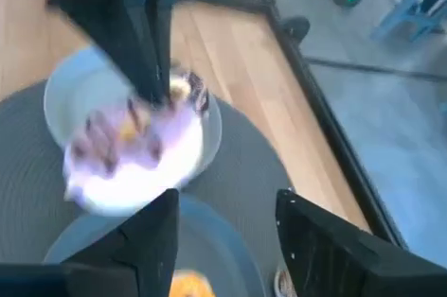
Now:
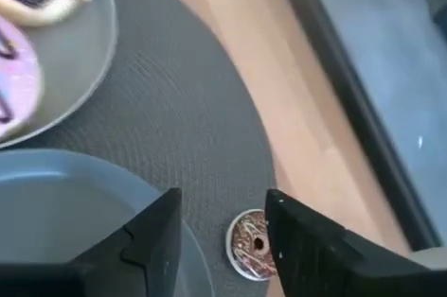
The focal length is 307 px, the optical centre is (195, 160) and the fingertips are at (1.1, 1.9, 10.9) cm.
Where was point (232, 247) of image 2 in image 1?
[279, 290]
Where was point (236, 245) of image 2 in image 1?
[283, 287]
